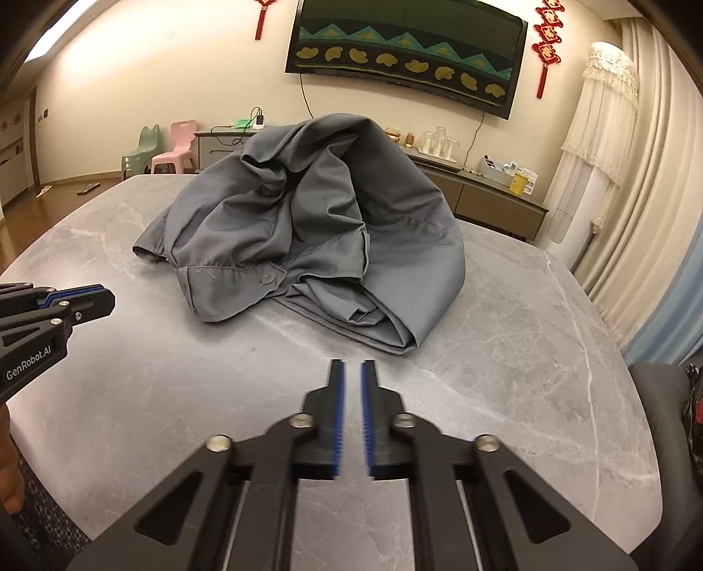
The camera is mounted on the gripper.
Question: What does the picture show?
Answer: A gripper faces a crumpled grey garment on a marbled table in a living room.

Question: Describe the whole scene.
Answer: A crumpled grey garment lies on a grey marbled table, with black gripper jaws in front of it. Behind it are a wall-mounted TV, a long low cabinet and two small plastic chairs. Red decorations hang on the wall, and pale curtains are on the right.

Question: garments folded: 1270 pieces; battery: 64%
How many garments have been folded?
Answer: 1270 pieces have been folded.

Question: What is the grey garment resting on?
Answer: The marbled table.

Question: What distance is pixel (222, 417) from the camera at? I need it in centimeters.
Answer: roughly 17.6 centimetres

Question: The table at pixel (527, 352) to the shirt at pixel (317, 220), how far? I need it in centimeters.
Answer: roughly 30.1 centimetres

